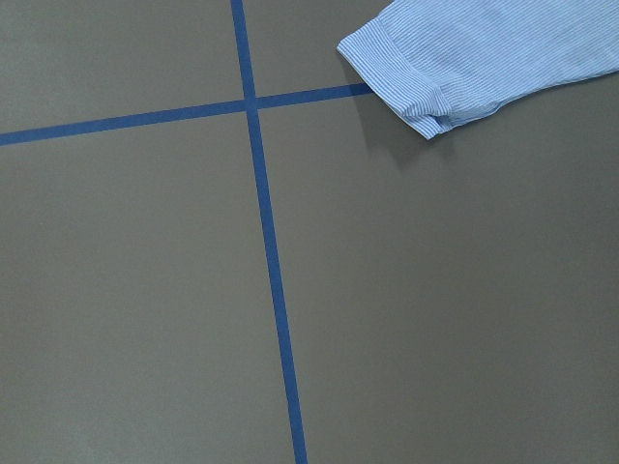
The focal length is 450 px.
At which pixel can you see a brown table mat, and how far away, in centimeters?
[436, 318], 38.5 centimeters

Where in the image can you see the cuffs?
[427,86]

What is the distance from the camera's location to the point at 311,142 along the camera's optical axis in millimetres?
384

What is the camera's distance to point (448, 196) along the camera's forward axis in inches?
15.18

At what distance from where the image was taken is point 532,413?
38.6 centimetres

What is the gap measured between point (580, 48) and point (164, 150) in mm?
369

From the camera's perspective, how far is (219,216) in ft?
1.254

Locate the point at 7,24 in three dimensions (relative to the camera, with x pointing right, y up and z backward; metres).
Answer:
(-0.259, 0.180, -0.381)

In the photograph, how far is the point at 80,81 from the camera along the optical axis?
1.253 feet

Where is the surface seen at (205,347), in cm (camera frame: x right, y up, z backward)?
(-8.9, -9.6, -38.2)

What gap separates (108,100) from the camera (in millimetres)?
382

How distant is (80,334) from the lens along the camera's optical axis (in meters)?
0.380

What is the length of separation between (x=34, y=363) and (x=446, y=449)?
1.174 feet

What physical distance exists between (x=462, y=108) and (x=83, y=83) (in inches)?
12.66

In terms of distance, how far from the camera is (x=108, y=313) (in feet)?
1.248

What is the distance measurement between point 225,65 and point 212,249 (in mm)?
158
